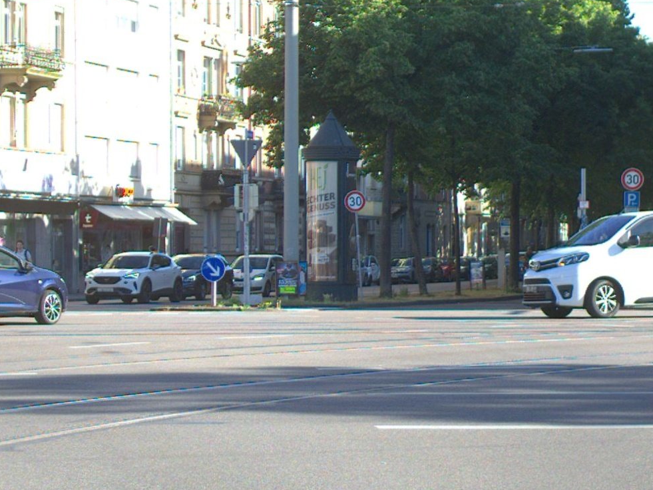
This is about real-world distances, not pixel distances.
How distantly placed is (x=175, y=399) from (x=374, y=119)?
51.3 metres

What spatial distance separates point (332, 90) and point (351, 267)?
284 inches

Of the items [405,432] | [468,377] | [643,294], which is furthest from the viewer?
[643,294]

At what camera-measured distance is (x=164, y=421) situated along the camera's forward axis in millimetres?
17322

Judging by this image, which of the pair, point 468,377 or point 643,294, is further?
point 643,294

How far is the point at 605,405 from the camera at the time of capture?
759 inches

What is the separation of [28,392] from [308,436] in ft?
14.9

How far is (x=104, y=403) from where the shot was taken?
62.1 ft

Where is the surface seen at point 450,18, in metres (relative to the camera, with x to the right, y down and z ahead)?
(3.73, -6.78, 68.85)

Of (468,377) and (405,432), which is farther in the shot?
(468,377)

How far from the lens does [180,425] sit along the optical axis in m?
16.9

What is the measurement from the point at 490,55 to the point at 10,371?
4669 centimetres

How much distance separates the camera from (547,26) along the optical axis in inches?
2722

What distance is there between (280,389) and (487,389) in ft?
6.30

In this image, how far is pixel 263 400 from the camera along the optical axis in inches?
768

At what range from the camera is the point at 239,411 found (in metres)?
18.4

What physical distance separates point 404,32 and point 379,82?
1.99m

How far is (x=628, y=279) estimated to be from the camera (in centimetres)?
3945

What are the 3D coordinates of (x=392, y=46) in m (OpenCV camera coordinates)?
(1.92, -5.72, 66.30)

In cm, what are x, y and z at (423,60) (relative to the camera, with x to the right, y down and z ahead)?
(284, -538, 6701)

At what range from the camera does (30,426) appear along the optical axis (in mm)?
16701

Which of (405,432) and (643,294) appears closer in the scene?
(405,432)

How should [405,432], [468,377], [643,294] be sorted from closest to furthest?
[405,432] → [468,377] → [643,294]
